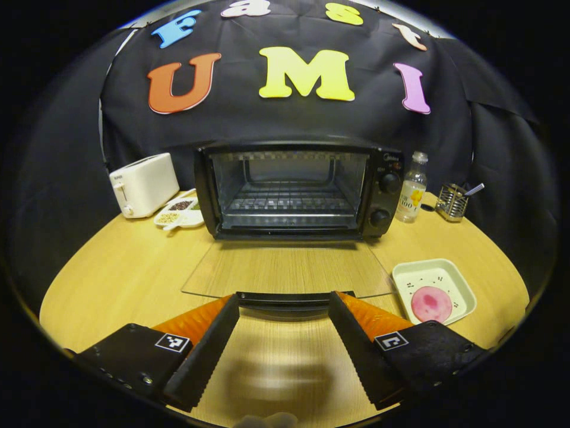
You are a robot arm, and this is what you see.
> please estimate depth for the point at (x=297, y=337)
1: 0.36m 2: 0.78m 3: 0.17m 4: 1.67m
3
> please estimate depth for the point at (x=217, y=285)
1: 0.10m 2: 0.25m 3: 0.15m
2
> please estimate depth for the point at (x=259, y=204)
1: 0.72m 2: 0.37m
2
> please estimate depth for the point at (x=409, y=191)
1: 0.66m 2: 0.35m
2
> please estimate depth for the point at (x=174, y=330)
1: 0.04m 2: 0.08m
2
